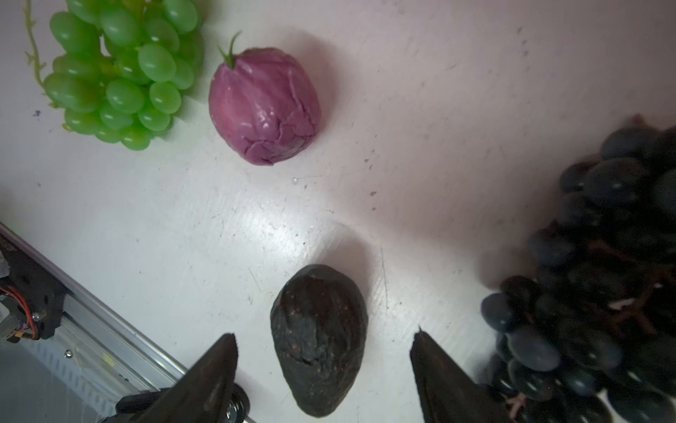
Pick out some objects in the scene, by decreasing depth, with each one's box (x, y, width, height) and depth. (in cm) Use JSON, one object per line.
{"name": "green grape bunch", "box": [24, 0, 180, 151], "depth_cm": 14.6}
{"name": "dark avocado", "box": [270, 264, 98, 153], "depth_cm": 12.8}
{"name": "purple onion", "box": [209, 45, 112, 120], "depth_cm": 11.6}

